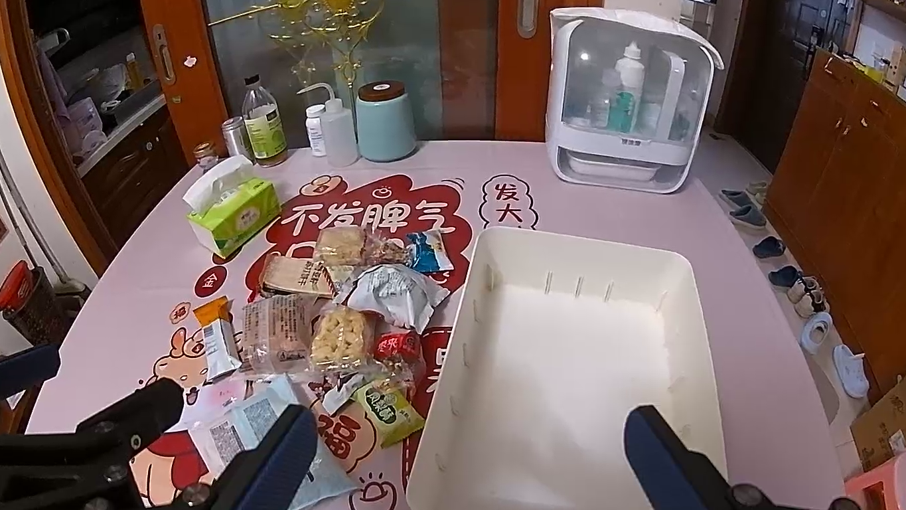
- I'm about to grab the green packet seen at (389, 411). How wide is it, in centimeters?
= 4.1
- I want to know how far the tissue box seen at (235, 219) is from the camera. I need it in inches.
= 21.4
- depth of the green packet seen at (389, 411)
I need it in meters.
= 0.379
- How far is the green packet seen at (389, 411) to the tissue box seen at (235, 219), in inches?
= 15.7
